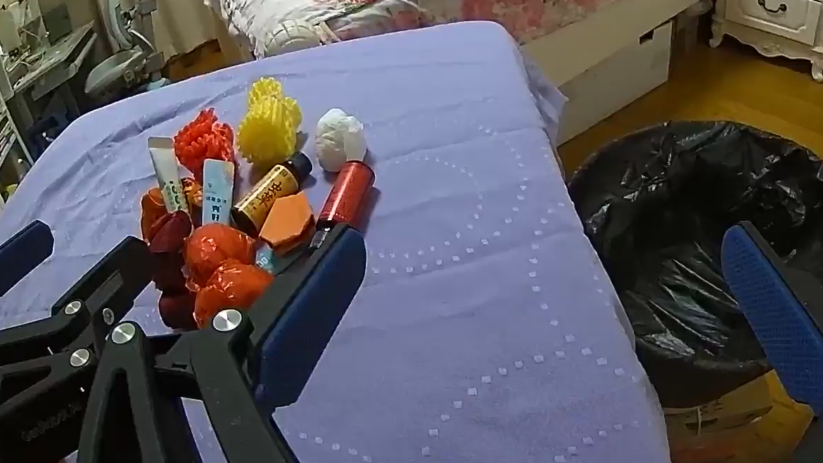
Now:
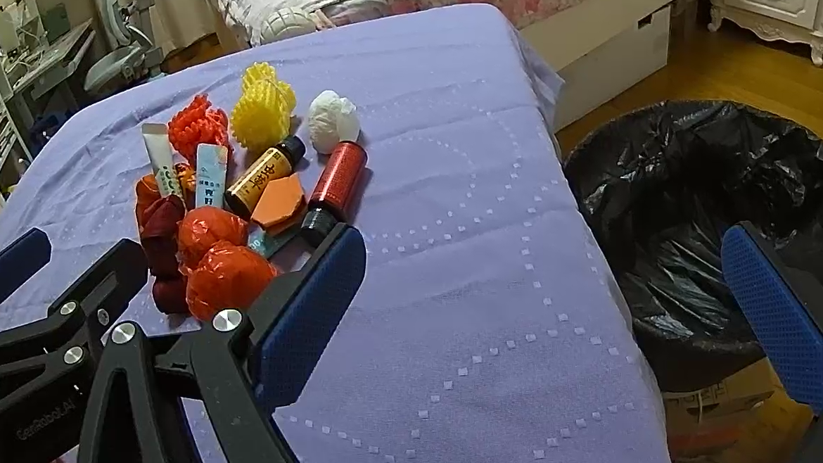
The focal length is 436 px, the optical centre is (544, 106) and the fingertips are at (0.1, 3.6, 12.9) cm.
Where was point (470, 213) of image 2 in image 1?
[477, 235]
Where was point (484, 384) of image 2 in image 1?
[493, 403]
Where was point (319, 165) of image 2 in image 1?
[326, 183]
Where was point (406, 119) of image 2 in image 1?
[413, 139]
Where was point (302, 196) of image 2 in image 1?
[310, 215]
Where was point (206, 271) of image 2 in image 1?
[215, 290]
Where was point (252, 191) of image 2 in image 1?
[260, 208]
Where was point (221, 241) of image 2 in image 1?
[230, 260]
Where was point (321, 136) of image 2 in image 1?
[328, 154]
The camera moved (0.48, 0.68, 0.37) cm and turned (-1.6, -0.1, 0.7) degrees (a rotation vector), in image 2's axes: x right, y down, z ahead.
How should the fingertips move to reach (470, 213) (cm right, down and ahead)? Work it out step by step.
Match in image 1: (477, 235)
Lens distortion: small
Corrected for the turn = (477, 235) rotated by (1.6, 0.1, -0.7) degrees = (480, 223)
Parallax in x = 480 − 470 = 10 px
Pixels from centre = 480 − 544 = -64 px
Depth = (focal length × move right − pixels from centre × move ahead) / parallax = (436 × 0.48 − (-64) × 0.37) / 10 = (209.28 − (-23.68)) / 10 = 232.96 / 10 = 23.3 cm
Right of the camera ≈ -4.1 cm
Down from the camera ≈ 5.9 cm
From the fingertips = (right, down, depth) − fingertips = (-4.1, 5.9, 23.3) − (0.1, 3.6, 12.9) = (-4.2, 2.3, 10.4) cm
If I closed now, would that point be between the fingertips? no
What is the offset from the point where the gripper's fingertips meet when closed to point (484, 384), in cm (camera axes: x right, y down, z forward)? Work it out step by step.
Match in image 1: (493, 403)
Lens distortion: too large to triangulate
Depth ≈ 15.0 cm
Right of the camera ≈ -2.5 cm
Down from the camera ≈ 11.3 cm
From the fingertips = (right, down, depth) − fingertips = (-2.5, 11.3, 15.0) − (0.1, 3.6, 12.9) = (-2.6, 7.7, 2.1) cm
If I closed now, would that point be between the fingertips? no
